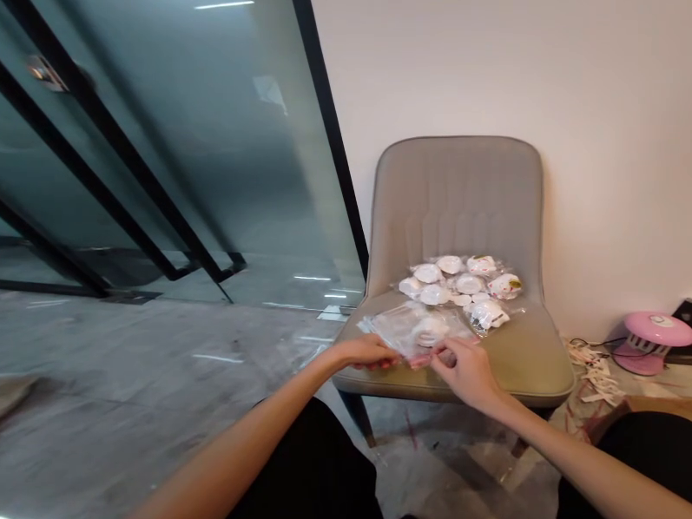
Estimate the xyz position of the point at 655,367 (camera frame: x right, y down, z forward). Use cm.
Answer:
(102.8, 50.1, 65.9)

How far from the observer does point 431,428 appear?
0.760m

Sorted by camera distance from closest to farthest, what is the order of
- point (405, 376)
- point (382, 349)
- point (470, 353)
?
point (470, 353) < point (382, 349) < point (405, 376)

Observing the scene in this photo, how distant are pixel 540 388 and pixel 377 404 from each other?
0.650 m

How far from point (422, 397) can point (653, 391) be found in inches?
35.85

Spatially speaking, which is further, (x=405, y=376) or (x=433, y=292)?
(x=433, y=292)

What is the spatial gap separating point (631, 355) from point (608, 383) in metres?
0.162

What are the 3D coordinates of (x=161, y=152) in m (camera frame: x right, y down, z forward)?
(-0.540, -0.442, 1.086)

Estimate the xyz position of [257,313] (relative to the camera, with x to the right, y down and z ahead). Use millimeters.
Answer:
(-410, 356, 1544)

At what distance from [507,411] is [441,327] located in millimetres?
233

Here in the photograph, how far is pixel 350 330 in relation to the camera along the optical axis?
61.3 centimetres

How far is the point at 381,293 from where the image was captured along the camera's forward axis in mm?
718

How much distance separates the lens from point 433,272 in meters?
0.627

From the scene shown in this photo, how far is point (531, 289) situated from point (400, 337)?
13.77 inches

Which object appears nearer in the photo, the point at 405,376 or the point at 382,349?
the point at 382,349

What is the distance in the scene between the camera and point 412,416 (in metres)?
0.798

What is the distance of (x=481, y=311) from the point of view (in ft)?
1.756

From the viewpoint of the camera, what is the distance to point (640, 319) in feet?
2.092

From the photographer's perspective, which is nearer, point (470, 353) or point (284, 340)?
point (470, 353)

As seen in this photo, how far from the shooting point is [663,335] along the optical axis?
57.7 cm

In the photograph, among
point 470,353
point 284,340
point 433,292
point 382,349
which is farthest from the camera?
point 284,340

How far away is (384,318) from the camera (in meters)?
0.631

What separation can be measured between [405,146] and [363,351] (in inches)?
22.97
